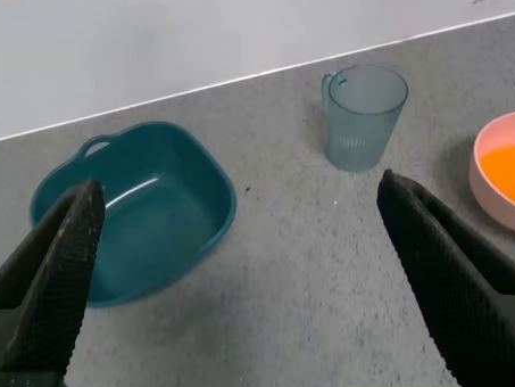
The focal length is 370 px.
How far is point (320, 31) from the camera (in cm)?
56.5
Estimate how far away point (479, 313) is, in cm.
7.6
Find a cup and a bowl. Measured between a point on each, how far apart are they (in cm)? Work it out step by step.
Cup: pixel (365, 117), depth ≈ 38.7 cm
Bowl: pixel (493, 197), depth ≈ 35.7 cm
Offset across the image ≈ 14.2 cm
Depth offset = 38.7 - 35.7 = 3.0 cm
Distance = √(offset across the image² + depth offset²) = √(14.2² + 3.0²) = 14.5 cm
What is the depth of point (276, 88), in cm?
58.3
